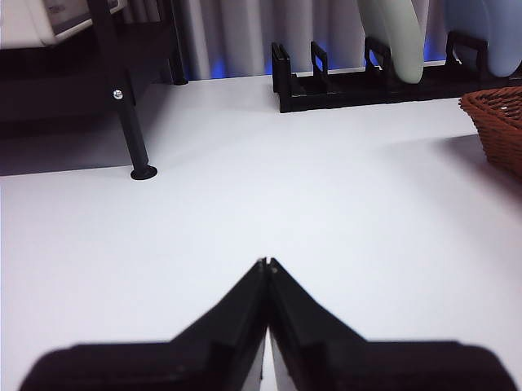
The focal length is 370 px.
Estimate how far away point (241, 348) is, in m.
0.079
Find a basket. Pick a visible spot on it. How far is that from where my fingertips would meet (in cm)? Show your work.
Where the fingertips would meet: pixel (267, 270), depth ≈ 13.3 cm
Basket: pixel (504, 124), depth ≈ 33.3 cm
Forward = object depth − fingertip depth = 33.3 − 13.3 = 20.0 cm
Right of the fingertips ≈ 21.2 cm
Down from the fingertips ≈ -9.1 cm
Distance = √(forward² + right² + down²) = √(20.0² + 21.2² + (-9.1)²) = 30.5 cm
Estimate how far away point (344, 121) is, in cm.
52.3
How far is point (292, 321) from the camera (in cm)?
8.5
